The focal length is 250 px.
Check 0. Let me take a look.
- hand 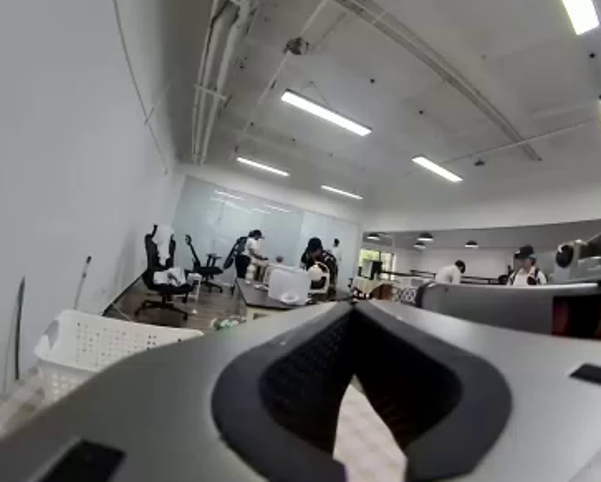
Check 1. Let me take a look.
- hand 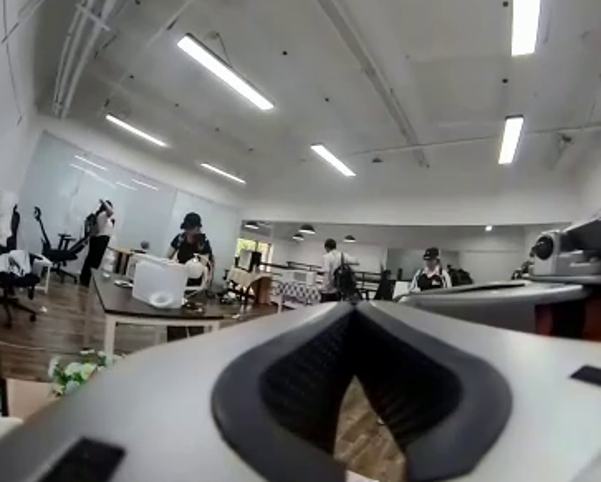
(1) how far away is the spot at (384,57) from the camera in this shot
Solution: Estimated at 1.85 meters.
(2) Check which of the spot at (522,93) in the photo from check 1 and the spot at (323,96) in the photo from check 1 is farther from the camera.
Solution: The spot at (323,96) in the photo from check 1 is more distant.
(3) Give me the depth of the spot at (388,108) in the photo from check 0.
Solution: The depth is 2.80 meters.
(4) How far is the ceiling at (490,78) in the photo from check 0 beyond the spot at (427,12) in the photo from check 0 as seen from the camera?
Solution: Just about 0.42 meters.
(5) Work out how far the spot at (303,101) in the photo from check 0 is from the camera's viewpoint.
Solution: Somewhere near 2.19 meters.
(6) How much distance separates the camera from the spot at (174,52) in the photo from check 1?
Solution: Its depth is about 2.35 meters.
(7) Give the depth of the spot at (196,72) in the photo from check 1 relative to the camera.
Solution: It's roughly 2.67 meters from the lens.
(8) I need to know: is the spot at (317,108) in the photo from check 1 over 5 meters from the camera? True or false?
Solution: false
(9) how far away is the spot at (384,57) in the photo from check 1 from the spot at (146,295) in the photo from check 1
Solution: That's roughly 2.77 meters.
